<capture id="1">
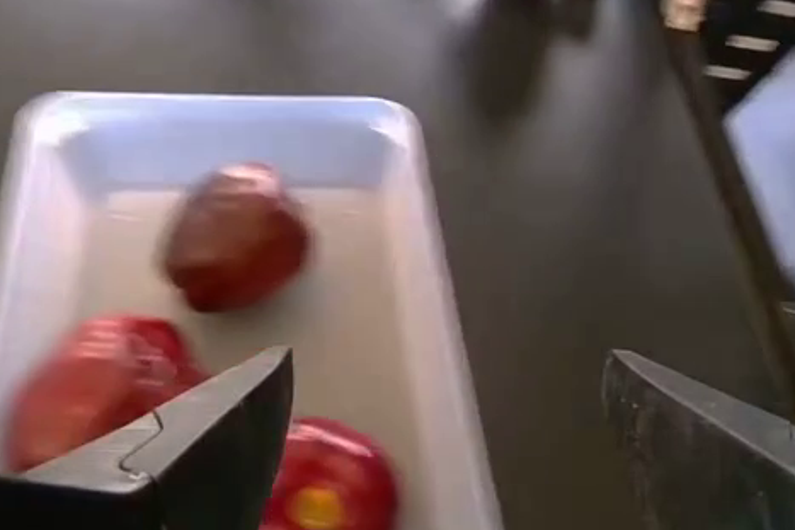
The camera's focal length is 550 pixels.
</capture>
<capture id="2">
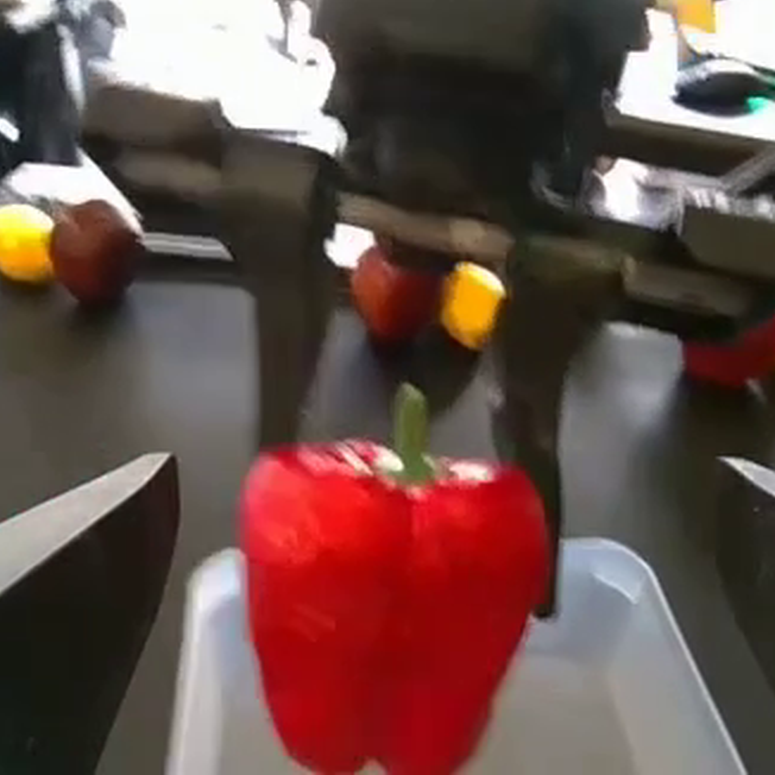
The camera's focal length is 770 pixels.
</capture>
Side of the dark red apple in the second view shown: left.
